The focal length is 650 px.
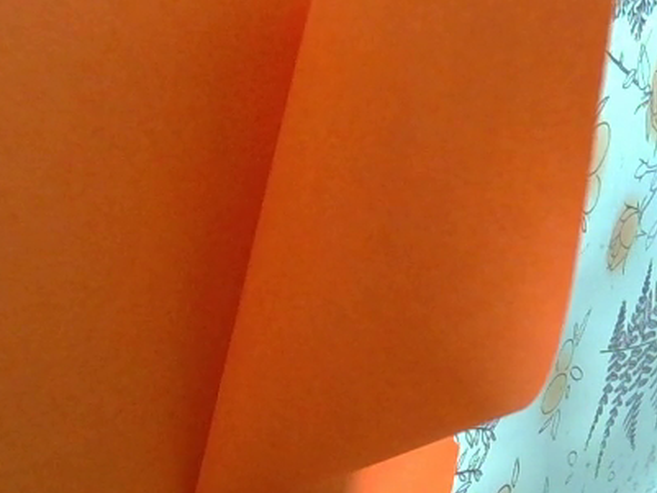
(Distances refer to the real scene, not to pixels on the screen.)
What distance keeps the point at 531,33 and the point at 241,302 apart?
0.041 metres

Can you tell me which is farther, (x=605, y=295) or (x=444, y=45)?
(x=605, y=295)

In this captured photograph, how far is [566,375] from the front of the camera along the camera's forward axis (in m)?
0.161

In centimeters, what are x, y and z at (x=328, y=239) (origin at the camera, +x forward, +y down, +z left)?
(7.1, -0.1, 0.0)

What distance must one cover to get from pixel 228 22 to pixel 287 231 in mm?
22

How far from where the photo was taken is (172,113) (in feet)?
0.198

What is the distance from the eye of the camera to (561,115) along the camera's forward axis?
0.067 meters

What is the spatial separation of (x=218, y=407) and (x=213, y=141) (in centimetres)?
3.0

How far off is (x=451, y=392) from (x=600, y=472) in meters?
0.173

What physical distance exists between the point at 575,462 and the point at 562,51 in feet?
0.525

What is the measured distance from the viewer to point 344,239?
7.1cm

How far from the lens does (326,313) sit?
74mm

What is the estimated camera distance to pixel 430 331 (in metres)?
0.074

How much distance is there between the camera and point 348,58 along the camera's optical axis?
0.065m

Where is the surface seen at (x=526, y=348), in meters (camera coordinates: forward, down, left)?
(0.075, 0.012, -0.024)

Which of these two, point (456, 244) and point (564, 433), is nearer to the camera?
point (456, 244)

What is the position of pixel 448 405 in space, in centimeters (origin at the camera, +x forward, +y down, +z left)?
(7.7, 1.9, -1.5)

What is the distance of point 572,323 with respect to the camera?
154 mm

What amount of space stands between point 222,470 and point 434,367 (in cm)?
2.8

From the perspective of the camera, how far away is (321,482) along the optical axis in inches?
3.34

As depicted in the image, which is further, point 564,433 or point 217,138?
point 564,433
